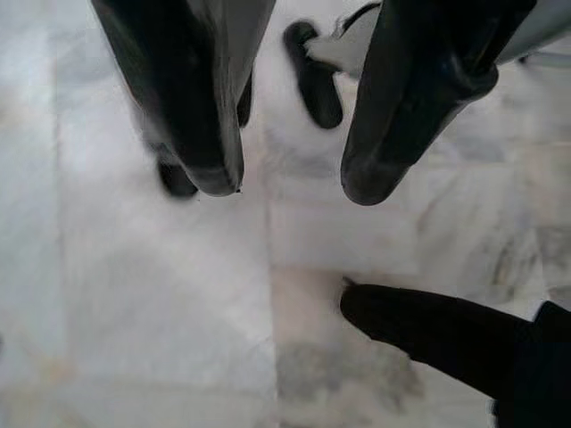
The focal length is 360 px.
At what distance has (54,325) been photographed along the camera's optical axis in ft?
1.76

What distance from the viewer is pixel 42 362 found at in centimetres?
53.2

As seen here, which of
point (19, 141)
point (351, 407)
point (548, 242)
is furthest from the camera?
point (548, 242)

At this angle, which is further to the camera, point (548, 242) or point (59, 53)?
point (548, 242)

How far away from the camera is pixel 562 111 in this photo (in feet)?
2.75

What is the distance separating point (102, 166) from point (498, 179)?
790 millimetres

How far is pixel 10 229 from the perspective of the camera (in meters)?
0.52

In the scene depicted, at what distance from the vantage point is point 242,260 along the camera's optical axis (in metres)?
0.60

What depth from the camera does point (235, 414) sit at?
0.59 metres

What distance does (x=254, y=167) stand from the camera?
59.7 cm

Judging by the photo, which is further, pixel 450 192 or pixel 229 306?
pixel 450 192

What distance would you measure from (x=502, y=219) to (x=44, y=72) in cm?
90.8

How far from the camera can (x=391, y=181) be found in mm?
88

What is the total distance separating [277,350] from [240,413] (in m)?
0.12

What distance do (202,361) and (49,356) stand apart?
0.23 meters

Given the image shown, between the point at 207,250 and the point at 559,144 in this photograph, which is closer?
the point at 207,250

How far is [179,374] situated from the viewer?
0.57m

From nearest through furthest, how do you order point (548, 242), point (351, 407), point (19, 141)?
point (19, 141) < point (351, 407) < point (548, 242)

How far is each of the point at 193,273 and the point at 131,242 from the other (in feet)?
0.35

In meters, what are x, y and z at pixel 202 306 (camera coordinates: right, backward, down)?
(-0.137, -0.584, 0.144)

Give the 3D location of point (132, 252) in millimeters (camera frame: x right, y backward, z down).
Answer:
(-244, -560, 53)

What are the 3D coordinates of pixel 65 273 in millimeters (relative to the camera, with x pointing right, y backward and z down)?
(-340, -540, 83)

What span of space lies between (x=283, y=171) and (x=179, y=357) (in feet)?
1.16
